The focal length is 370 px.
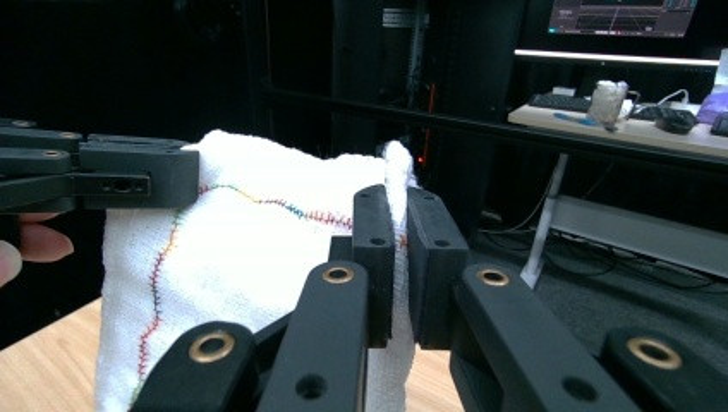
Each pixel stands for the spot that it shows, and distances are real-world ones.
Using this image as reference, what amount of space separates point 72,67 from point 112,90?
101 mm

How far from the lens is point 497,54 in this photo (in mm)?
1331

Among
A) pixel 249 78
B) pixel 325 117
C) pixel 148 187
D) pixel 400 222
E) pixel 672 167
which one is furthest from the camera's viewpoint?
pixel 325 117

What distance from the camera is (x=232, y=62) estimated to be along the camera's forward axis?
1314 mm

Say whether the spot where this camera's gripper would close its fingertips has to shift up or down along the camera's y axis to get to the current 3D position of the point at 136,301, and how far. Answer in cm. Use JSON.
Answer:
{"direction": "down", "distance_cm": 3.0}

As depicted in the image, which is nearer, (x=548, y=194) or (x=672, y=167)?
(x=672, y=167)

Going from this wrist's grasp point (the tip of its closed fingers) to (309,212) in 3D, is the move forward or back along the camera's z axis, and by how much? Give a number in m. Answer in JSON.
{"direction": "forward", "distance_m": 0.036}

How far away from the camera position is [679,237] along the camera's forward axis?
1.29m

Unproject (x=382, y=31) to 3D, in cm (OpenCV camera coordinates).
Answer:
(7.0, -62.6, 132.5)

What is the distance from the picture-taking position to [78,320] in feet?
1.57

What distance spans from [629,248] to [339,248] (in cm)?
164.4

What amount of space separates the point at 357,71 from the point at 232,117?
0.50m

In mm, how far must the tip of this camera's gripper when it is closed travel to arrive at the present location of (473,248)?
1784

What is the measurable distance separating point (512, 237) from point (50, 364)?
1851mm

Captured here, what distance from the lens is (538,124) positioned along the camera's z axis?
1012 millimetres

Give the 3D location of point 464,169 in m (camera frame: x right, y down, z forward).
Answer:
(0.455, -0.169, 1.663)

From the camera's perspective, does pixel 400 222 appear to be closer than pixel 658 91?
Yes

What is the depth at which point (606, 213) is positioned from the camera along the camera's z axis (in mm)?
1382

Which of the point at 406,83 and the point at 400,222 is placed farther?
the point at 406,83

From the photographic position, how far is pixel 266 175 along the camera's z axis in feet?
0.53

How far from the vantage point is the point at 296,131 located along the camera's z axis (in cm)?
155.1

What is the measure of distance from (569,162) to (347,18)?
0.95 metres

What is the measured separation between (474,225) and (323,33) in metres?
0.95

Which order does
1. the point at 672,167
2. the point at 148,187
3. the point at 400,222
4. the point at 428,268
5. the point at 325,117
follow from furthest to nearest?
the point at 325,117, the point at 672,167, the point at 148,187, the point at 400,222, the point at 428,268

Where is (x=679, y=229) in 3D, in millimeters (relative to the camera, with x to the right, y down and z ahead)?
(1096, 77, 1279)

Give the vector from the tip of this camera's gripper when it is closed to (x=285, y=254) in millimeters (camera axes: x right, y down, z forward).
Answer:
(-38, 10, 29)

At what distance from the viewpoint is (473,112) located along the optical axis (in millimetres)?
1505
